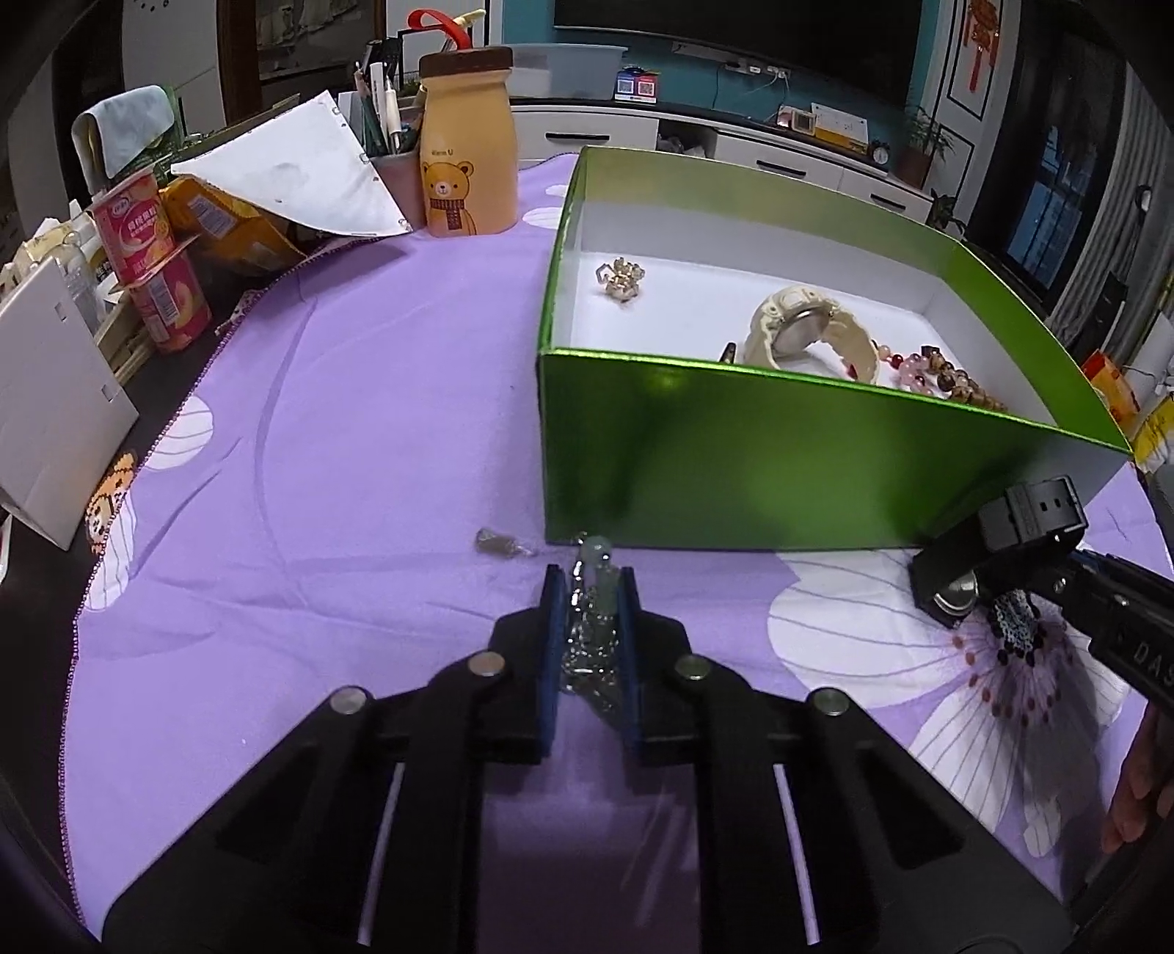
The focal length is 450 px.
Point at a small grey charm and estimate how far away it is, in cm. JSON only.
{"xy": [496, 544], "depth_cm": 13.7}
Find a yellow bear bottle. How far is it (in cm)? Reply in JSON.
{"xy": [467, 147], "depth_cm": 23.1}
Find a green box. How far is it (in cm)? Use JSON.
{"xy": [734, 456], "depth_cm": 10.2}
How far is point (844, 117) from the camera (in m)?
1.39
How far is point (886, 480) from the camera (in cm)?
10.7
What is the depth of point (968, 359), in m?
0.22
